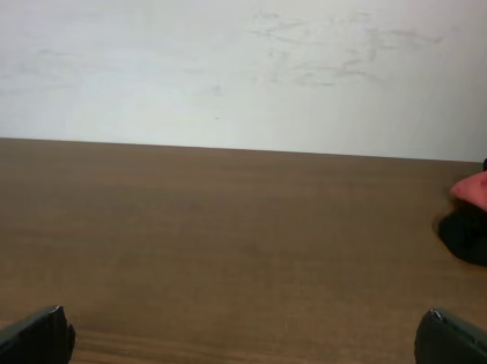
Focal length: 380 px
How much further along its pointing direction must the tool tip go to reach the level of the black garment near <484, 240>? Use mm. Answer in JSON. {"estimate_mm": 270}
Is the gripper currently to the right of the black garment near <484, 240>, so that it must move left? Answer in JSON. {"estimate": false}
